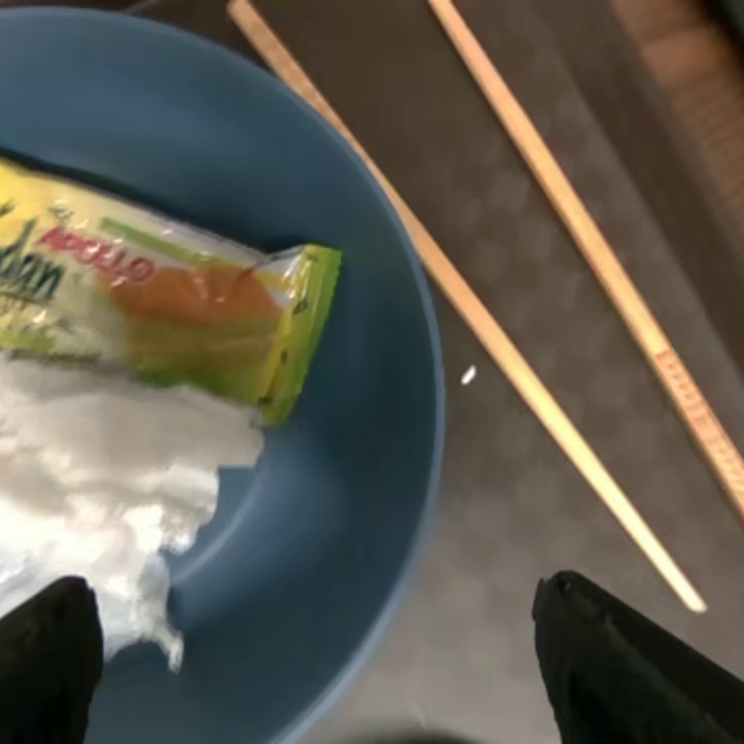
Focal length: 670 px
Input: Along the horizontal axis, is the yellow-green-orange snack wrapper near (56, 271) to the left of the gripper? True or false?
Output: true
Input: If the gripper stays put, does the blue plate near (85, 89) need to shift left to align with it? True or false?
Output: false
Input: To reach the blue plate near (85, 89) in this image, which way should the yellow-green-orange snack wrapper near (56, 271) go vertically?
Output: up
